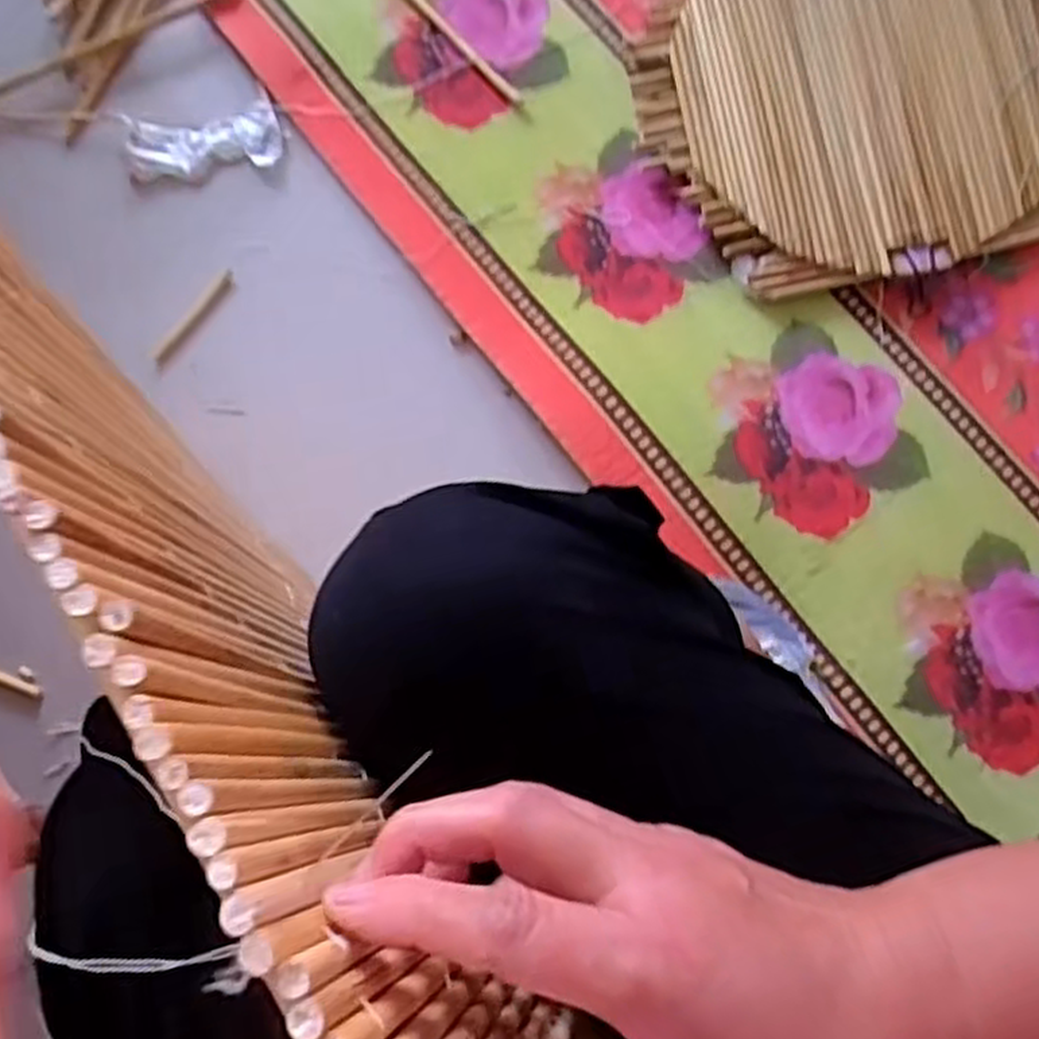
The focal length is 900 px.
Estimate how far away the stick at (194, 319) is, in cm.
77.1
